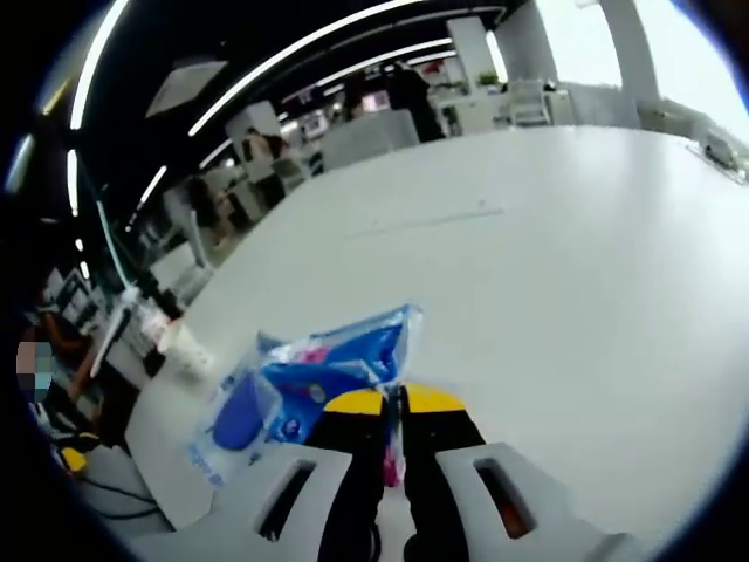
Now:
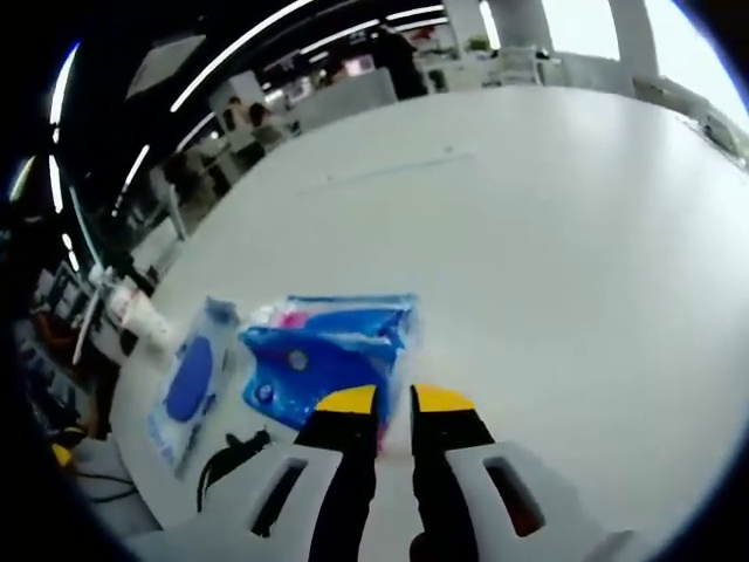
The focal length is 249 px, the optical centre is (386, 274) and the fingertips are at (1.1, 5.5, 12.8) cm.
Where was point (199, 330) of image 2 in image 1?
[250, 366]
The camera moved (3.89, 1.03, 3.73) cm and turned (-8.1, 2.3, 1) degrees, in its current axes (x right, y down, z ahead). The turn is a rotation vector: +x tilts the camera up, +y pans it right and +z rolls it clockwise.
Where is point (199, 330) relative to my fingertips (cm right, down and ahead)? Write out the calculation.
Same point in image 1: (250, 366)
Lens distortion: too large to triangulate
Estimated depth ≈ 23.3 cm
Right of the camera ≈ -22.7 cm
Down from the camera ≈ 6.9 cm
From the fingertips = (right, down, depth) - fingertips = (-22.7, 6.9, 23.3) - (1.1, 5.5, 12.8) = (-23.8, 1.4, 10.5) cm
Between the fingers? no
